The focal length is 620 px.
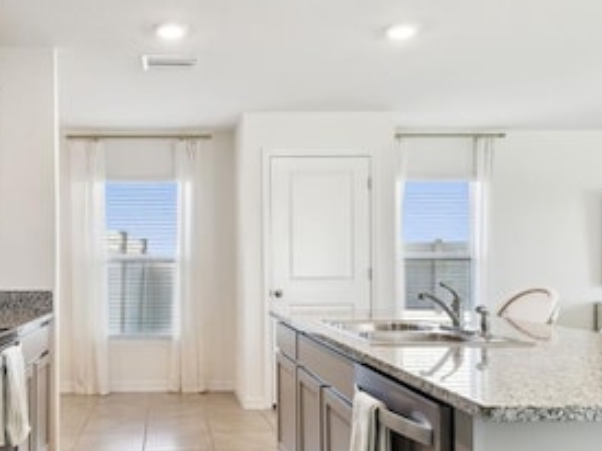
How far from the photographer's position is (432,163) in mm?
5938

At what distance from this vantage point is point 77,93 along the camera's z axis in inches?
161

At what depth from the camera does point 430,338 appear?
2493 millimetres

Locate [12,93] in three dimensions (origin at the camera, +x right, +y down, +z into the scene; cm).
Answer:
(-157, -72, 317)

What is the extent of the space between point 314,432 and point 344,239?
262cm

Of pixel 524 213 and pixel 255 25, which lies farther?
pixel 524 213

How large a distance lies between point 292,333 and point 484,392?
173 cm

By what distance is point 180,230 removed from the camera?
5.32 metres

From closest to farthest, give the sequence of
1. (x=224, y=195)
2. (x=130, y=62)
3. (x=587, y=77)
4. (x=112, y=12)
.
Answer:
(x=112, y=12)
(x=130, y=62)
(x=587, y=77)
(x=224, y=195)

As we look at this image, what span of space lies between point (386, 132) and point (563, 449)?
4024 mm

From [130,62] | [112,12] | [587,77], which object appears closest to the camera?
[112,12]

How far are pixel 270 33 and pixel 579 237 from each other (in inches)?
162

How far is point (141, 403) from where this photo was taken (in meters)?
4.78

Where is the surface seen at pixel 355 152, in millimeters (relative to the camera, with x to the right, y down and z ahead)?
(387, -576, 5138)

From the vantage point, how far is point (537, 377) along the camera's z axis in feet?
5.10

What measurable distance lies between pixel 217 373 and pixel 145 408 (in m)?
0.95

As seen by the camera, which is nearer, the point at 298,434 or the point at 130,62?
the point at 298,434

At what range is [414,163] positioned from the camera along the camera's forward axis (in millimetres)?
5898

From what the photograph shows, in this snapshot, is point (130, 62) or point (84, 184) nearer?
point (130, 62)

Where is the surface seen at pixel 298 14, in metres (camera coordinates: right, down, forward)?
(-0.04, -1.00, 3.04)

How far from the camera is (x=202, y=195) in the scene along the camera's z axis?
5.48 m

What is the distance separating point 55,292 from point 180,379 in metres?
2.37

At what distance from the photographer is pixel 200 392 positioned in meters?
5.26
